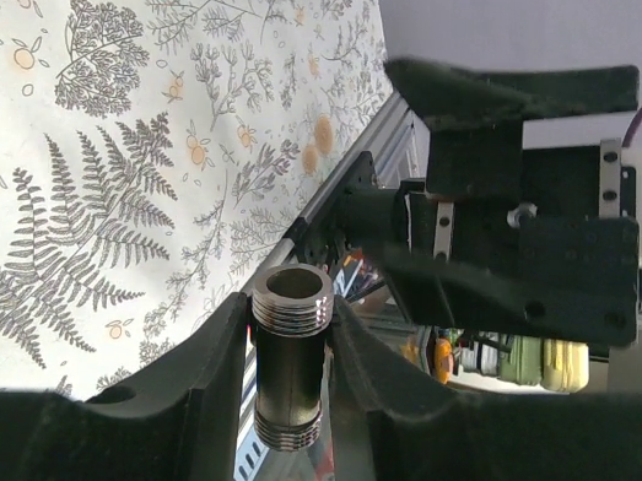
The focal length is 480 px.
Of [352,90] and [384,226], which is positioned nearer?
[384,226]

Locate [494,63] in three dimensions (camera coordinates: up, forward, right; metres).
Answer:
(0.247, 0.674, 0.240)

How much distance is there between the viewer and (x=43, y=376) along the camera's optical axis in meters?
0.219

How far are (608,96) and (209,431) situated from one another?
238 mm

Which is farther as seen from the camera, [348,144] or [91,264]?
[348,144]

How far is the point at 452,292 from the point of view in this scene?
22.0 cm

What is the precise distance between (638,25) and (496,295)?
0.561 meters

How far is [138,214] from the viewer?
26.9 centimetres

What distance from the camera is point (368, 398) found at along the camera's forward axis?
0.231 feet

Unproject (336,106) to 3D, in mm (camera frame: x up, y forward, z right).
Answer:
(143, 508, 16)

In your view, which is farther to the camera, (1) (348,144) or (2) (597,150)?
(1) (348,144)

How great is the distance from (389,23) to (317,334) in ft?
2.165

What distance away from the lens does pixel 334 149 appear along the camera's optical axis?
19.88 inches

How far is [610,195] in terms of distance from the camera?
0.242m

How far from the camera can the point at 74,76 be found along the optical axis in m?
0.229

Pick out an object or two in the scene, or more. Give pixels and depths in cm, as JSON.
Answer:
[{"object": "short dark threaded pipe fitting", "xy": [291, 383], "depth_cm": 12.5}]

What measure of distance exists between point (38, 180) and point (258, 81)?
0.204m

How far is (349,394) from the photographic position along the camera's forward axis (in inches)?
3.09
